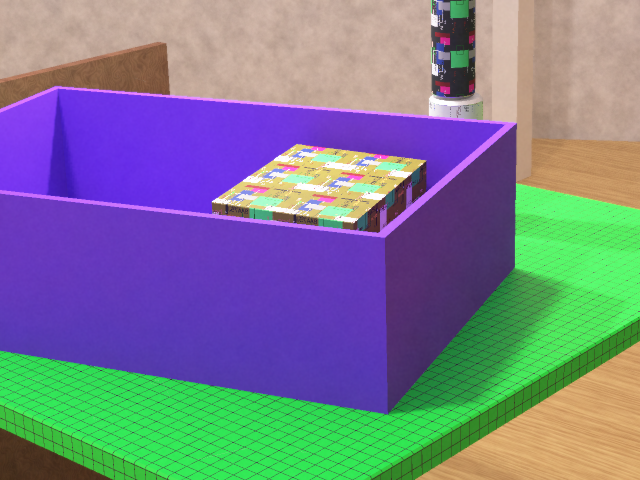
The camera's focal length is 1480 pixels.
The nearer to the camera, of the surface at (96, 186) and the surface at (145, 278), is the surface at (145, 278).
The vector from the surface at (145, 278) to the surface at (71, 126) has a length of 0.5 m.
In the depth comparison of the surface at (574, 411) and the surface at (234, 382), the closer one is the surface at (234, 382).
